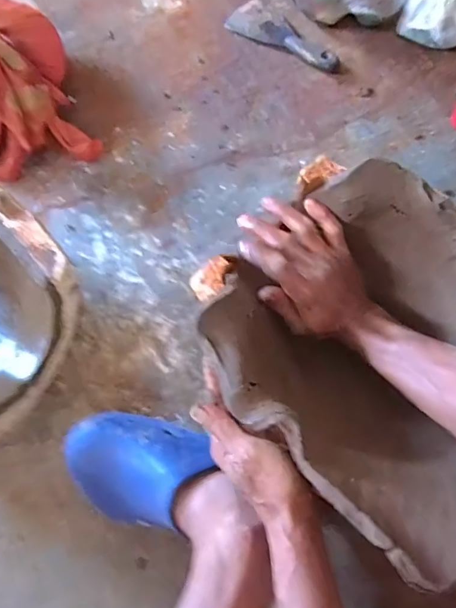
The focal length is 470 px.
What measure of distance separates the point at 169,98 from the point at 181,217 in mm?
183

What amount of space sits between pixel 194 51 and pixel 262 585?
690 mm

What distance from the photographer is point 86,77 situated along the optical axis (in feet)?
2.291

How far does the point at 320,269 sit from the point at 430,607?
0.359m

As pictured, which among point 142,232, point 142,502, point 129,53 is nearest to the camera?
point 142,502

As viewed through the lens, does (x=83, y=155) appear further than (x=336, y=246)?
Yes

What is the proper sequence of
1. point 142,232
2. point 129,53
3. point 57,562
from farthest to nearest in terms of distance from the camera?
point 129,53
point 142,232
point 57,562

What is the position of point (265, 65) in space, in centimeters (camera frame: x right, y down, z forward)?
(5.7, -34.9, 68.8)

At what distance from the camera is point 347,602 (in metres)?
0.482

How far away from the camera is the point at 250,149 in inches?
25.89

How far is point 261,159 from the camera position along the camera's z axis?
65.1 centimetres

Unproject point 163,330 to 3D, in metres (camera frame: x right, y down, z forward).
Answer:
(-0.076, 0.034, 0.595)

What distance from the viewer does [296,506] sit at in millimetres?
374

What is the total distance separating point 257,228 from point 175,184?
0.214 metres

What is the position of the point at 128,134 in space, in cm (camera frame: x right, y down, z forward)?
(-13.5, -23.5, 67.6)

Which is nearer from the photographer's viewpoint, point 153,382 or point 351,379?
point 351,379

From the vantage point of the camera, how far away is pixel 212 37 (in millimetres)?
709

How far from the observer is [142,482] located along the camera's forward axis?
0.466 metres

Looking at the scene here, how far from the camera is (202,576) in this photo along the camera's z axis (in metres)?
0.395

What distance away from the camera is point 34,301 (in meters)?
0.569

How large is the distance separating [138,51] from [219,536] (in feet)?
2.160

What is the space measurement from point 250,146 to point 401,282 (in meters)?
0.297

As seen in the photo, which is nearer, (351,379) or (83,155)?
(351,379)
